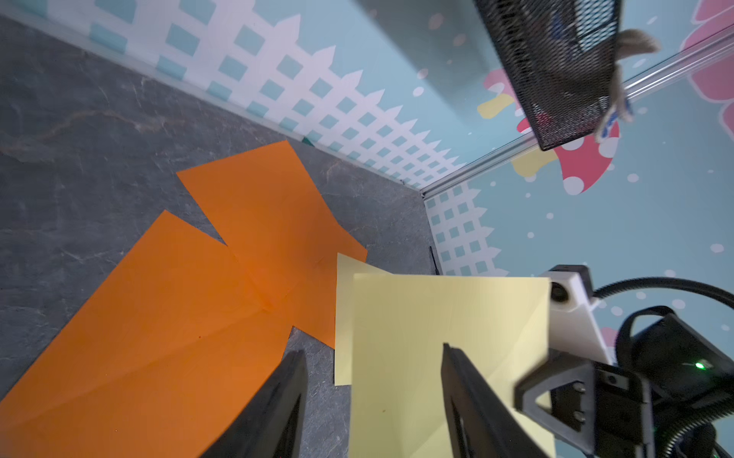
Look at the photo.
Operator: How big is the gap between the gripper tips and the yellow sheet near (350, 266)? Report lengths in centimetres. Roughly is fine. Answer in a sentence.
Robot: It's 38cm.
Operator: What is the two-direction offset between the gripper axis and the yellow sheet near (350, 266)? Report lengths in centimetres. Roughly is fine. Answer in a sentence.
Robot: Move 4cm left and 19cm down.
